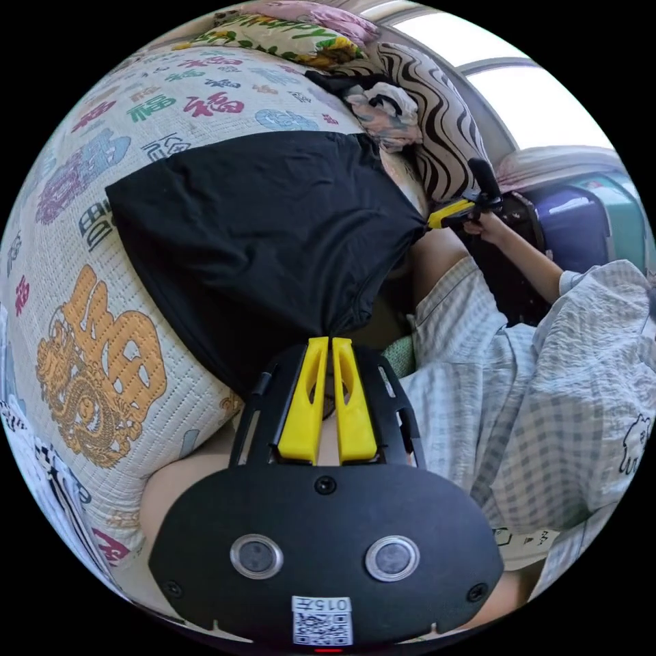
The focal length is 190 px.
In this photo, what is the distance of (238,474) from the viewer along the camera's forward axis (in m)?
0.046

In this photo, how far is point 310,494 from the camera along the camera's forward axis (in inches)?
1.69

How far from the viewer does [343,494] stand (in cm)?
4.3

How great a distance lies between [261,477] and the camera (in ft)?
0.151

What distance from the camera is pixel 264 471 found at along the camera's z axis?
48 mm

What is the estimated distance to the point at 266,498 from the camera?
1.61 inches
